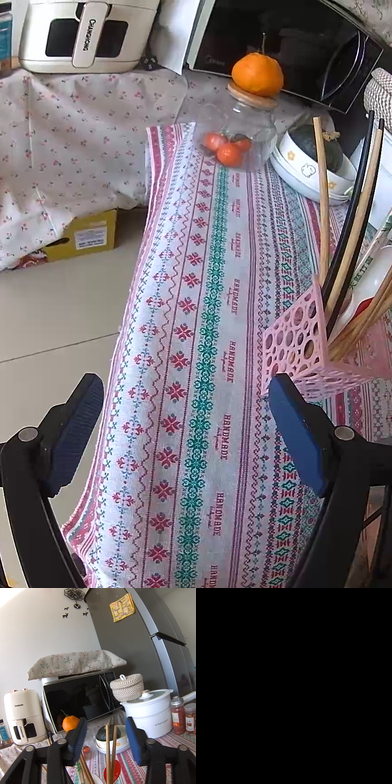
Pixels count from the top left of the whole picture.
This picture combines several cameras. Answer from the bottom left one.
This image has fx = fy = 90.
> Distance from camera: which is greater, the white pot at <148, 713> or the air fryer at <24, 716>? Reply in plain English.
The air fryer is the farther one.
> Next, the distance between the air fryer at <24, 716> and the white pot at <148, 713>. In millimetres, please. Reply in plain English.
I'd say 592 mm.
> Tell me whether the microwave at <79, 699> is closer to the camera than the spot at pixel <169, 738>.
Nope.
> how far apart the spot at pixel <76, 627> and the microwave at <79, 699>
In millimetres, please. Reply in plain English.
Around 835 mm, point to point.
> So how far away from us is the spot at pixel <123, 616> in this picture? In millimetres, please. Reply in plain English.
Close to 750 mm.
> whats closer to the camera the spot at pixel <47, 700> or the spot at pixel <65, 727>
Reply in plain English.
It's the spot at pixel <65, 727>.
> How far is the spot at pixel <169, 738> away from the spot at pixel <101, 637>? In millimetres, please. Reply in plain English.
Somewhere around 1054 mm.
